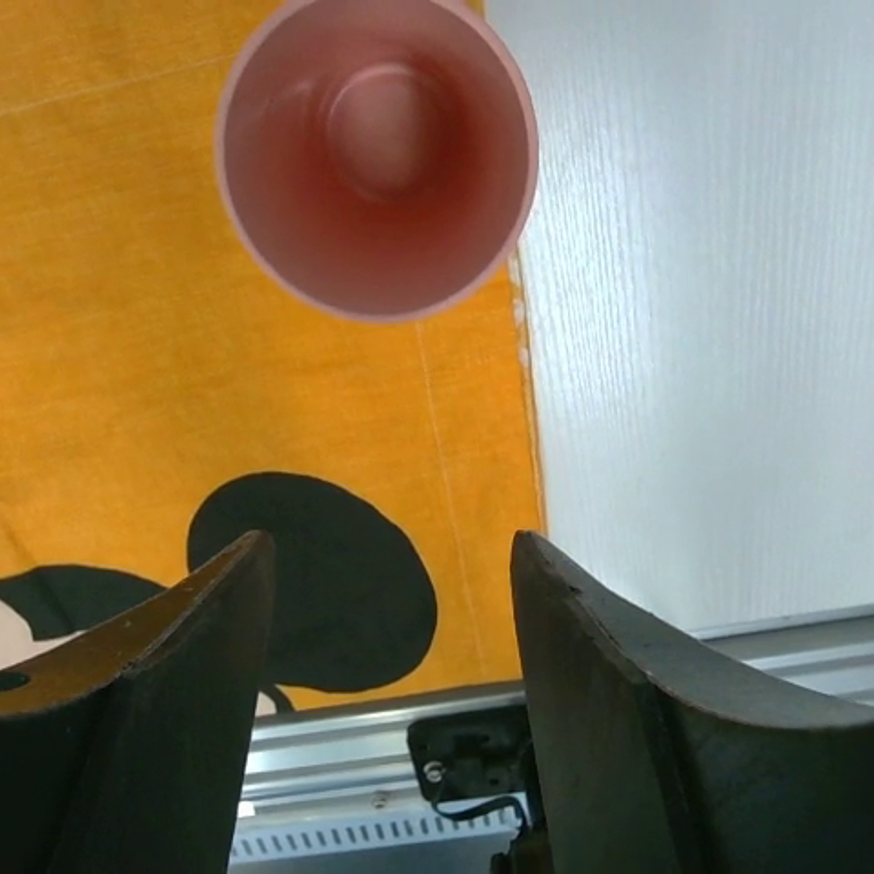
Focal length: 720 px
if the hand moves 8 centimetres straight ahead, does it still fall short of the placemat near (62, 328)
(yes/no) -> yes
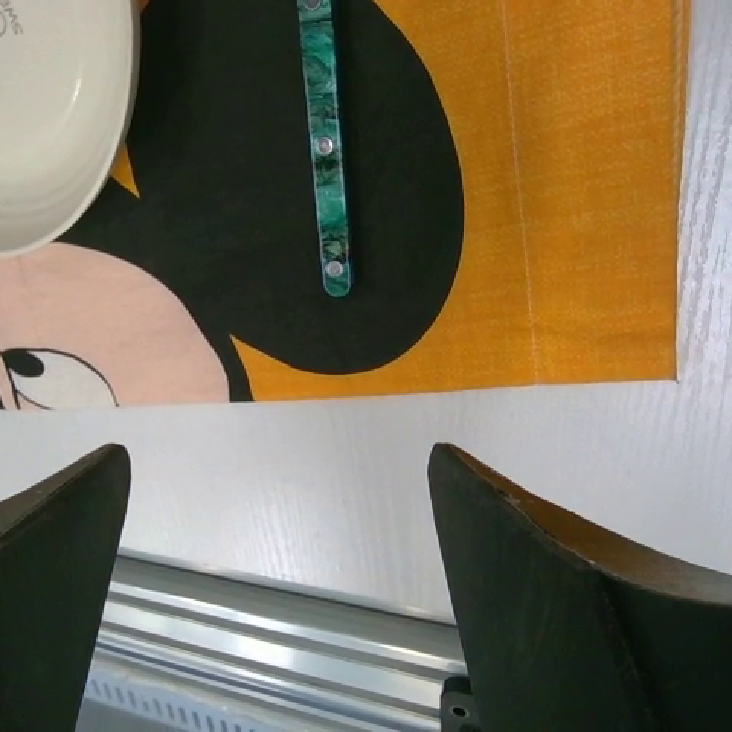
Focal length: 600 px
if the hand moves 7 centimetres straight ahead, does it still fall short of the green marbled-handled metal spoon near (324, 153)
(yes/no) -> yes
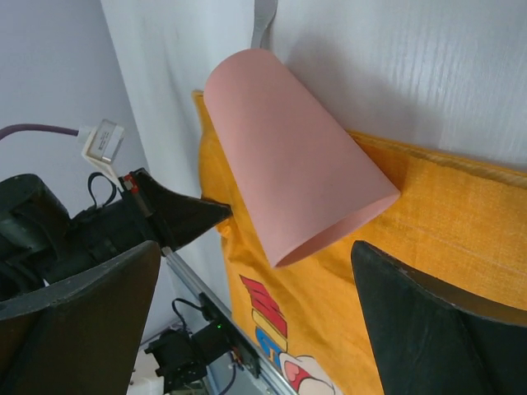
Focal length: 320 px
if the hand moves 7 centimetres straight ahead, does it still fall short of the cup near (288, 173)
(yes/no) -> no
